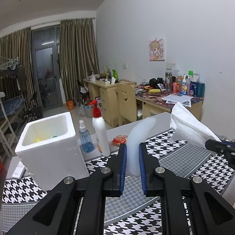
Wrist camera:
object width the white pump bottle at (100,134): 3.9 centimeters.
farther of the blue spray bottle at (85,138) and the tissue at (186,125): The blue spray bottle.
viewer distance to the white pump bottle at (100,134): 37.6 centimeters.
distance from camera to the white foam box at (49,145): 22.4 centimeters.
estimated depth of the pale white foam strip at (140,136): 13.0 centimeters.
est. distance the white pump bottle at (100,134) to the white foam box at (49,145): 17.4 centimeters.
